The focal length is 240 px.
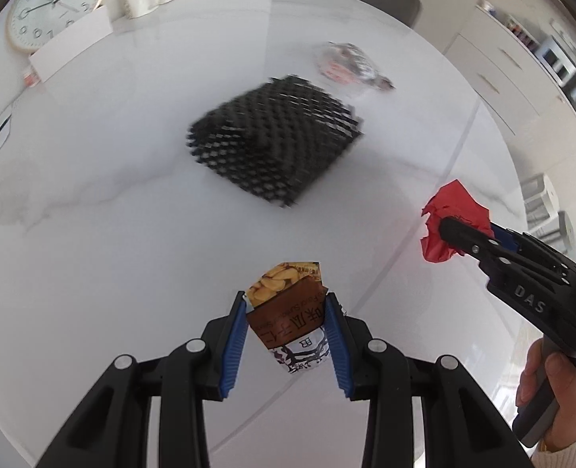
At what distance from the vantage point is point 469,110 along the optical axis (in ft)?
1.023

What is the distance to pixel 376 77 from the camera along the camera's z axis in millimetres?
246

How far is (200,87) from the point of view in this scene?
0.779ft

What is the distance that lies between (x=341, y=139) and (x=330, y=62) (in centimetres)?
15.4

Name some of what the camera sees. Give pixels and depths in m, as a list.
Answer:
- white marble table [110,243]: 0.173 m
- brown snack packet [289,318]: 0.111 m
- red wrapper [448,210]: 0.155 m

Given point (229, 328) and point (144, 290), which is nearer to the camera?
point (229, 328)

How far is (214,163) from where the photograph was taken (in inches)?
7.36

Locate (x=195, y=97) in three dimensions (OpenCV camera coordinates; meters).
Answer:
(-0.104, -0.156, 0.232)

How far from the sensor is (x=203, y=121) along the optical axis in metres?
0.152

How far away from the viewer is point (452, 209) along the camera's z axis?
0.508 ft

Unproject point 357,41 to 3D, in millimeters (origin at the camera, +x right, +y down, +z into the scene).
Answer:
(122, -339, 320)

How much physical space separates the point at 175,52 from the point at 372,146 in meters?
0.313

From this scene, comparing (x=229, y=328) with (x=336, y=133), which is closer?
(x=229, y=328)

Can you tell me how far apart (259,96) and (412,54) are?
0.412 metres

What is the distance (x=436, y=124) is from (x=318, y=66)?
18.1 centimetres

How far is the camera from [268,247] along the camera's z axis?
190mm

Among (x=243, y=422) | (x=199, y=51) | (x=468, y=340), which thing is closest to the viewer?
(x=243, y=422)

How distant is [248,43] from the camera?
0.914 ft
